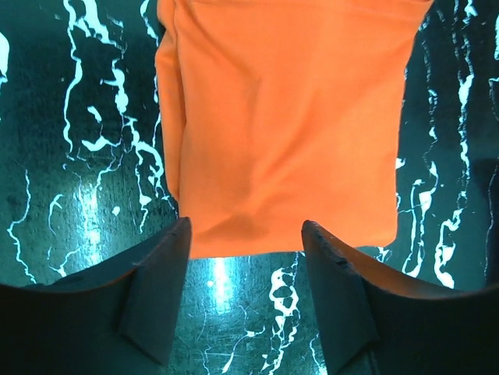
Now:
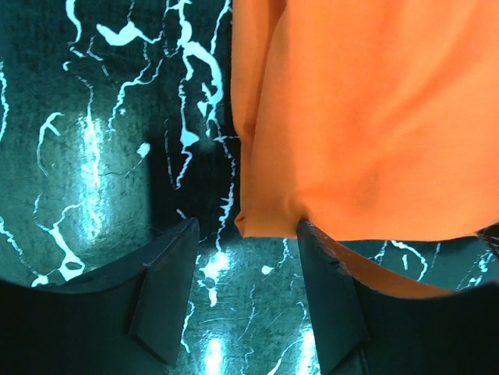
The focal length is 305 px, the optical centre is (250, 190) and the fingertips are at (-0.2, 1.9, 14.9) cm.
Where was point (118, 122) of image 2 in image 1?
[98, 195]
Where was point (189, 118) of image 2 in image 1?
[143, 187]
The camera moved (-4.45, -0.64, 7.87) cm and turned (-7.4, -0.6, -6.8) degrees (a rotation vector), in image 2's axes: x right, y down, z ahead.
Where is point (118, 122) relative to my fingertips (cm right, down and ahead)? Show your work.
In image 1: (98, 195)
Lens distortion: small
Corrected for the turn = (98, 195) rotated by (7.4, 0.6, 6.8) degrees = (103, 138)
Disparity in y = 138 − 122 = 16 px
Pixels from centre = 138 − 190 = -52 px
Depth = (focal length × move down − pixels from centre × move ahead) / disparity = (305 × (-0.64) − (-52) × 7.87) / 16 = (-195.2 − (-409.24)) / 16 = 214.04 / 16 = 13.4 cm
Right of the camera = (x − centre x) × depth / focal length = (118 − 250) × 13.4 / 305 = -5.8 cm
Down from the camera = (y − centre y) × depth / focal length = (122 − 190) × 13.4 / 305 = -3.0 cm
From the fingertips = (right, down, depth) − fingertips = (-5.8, -3.0, 13.4) − (-0.2, 1.9, 14.9) = (-5.6, -4.9, -1.5) cm
Would closing now pinch that exact spot? no
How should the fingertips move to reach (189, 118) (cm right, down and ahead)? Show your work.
In image 1: (143, 187)
Lens distortion: small
Corrected for the turn = (143, 187) rotated by (7.4, 0.6, 6.8) degrees = (149, 135)
Disparity in x = 149 − 189 = -40 px
Pixels from centre = 149 − 250 = -101 px
Depth = (focal length × move right − pixels from centre × move ahead) / disparity = (305 × (-4.45) − (-101) × 7.87) / (-40) = (-1357.25 − (-794.87)) / (-40) = -562.38 / (-40) = 14.1 cm
Right of the camera = (x − centre x) × depth / focal length = (189 − 250) × 14.1 / 305 = -2.8 cm
Down from the camera = (y − centre y) × depth / focal length = (118 − 190) × 14.1 / 305 = -3.3 cm
From the fingertips = (right, down, depth) − fingertips = (-2.8, -3.3, 14.1) − (-0.2, 1.9, 14.9) = (-2.6, -5.2, -0.8) cm
Would closing now pinch that exact spot? no
